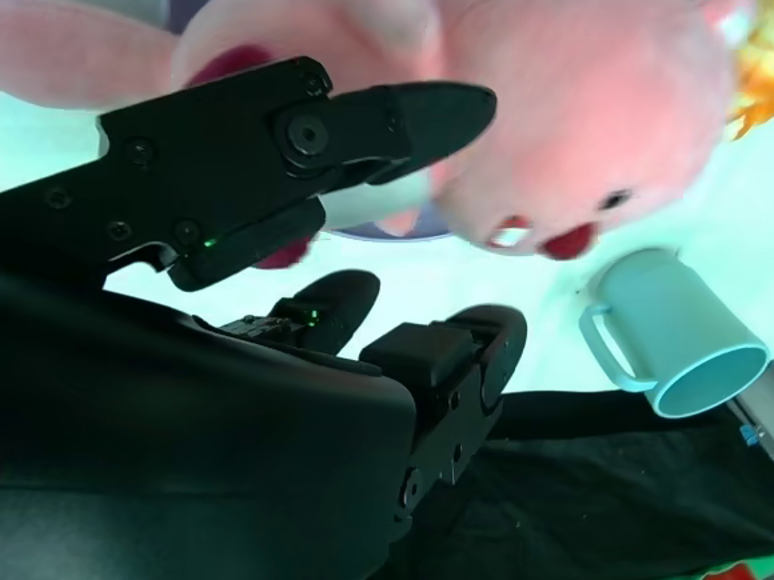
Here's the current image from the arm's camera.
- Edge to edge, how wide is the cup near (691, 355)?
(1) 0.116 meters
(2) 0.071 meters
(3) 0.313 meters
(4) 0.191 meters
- 1
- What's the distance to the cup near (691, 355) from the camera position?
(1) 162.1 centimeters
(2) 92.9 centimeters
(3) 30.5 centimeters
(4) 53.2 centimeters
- 3
